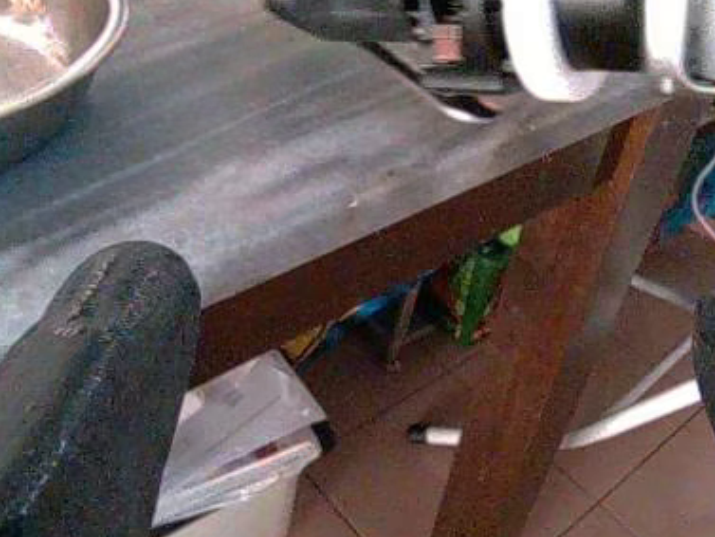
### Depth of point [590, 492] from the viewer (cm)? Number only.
100.1

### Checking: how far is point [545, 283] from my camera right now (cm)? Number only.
49.2

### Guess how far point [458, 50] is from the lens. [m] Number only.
0.203

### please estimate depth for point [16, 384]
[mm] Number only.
69

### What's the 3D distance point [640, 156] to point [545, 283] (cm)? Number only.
11.7

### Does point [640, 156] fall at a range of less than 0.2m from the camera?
No

